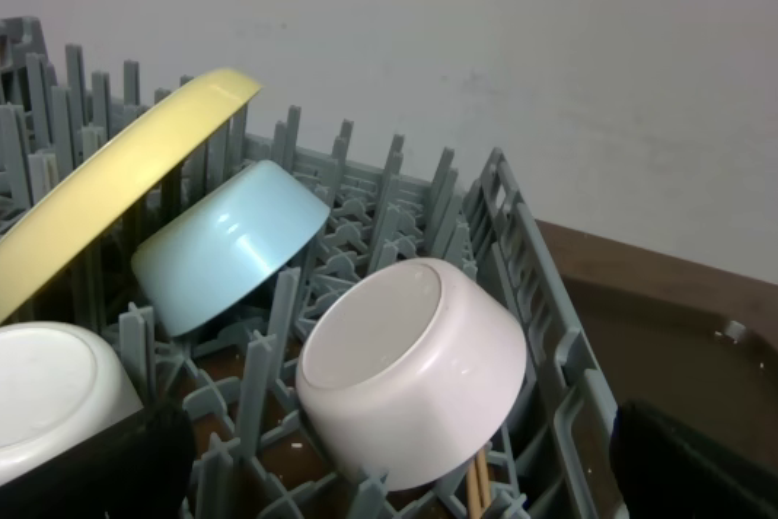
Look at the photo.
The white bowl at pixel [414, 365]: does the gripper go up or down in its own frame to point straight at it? down
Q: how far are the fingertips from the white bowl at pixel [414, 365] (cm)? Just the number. 9.7
